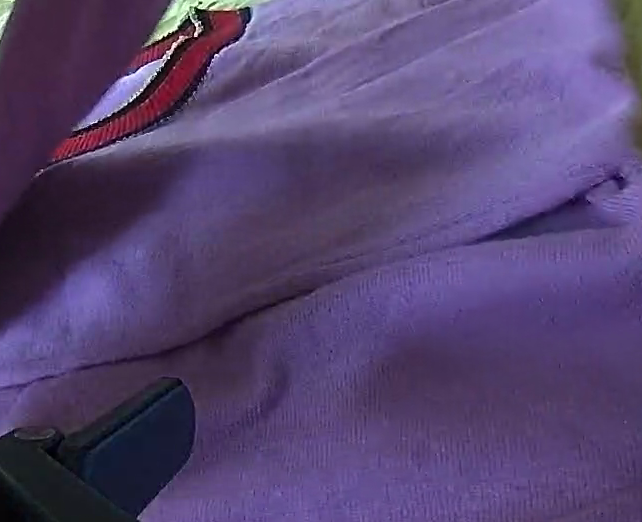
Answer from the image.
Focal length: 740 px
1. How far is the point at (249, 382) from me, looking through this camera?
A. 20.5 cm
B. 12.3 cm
A
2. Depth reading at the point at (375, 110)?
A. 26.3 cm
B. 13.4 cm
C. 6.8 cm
A
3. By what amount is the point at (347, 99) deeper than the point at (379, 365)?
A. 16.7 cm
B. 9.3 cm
B
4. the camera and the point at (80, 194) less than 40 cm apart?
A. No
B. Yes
B
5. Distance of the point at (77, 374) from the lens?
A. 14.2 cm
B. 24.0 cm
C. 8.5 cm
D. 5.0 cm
B
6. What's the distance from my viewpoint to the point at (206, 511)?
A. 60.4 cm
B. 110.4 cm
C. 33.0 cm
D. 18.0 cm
D
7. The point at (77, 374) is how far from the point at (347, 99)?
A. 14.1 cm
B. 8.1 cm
A
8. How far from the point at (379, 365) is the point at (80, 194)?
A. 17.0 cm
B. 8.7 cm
A
